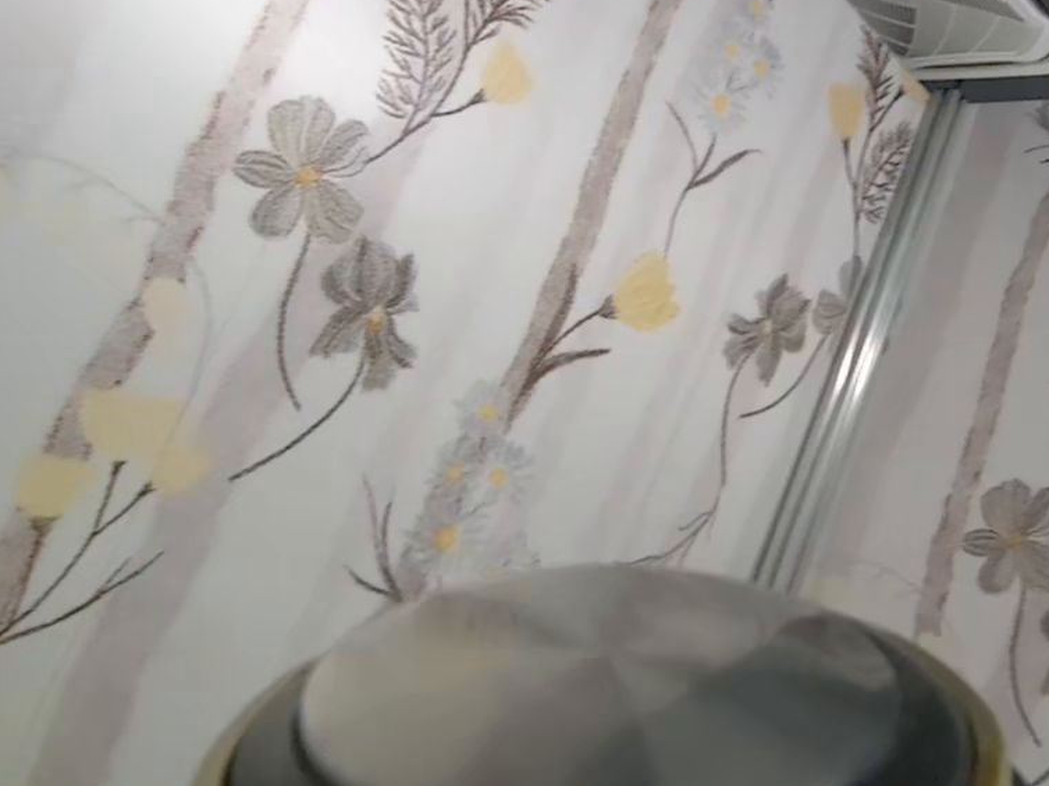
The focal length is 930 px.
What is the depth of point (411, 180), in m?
0.709
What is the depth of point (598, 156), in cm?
82.1
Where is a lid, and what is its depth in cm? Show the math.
Position in the image: (612, 717)
Opposite edges: (230, 762), (969, 750)
Apparent size = √((969 − 230)² + (762 − 750)²) = 739 px
True size ≈ 5.9 cm
Depth = focal length × true size ÷ apparent size = 930 × 5.9 ÷ 739 = 7.4 cm
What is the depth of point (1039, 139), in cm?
100.4
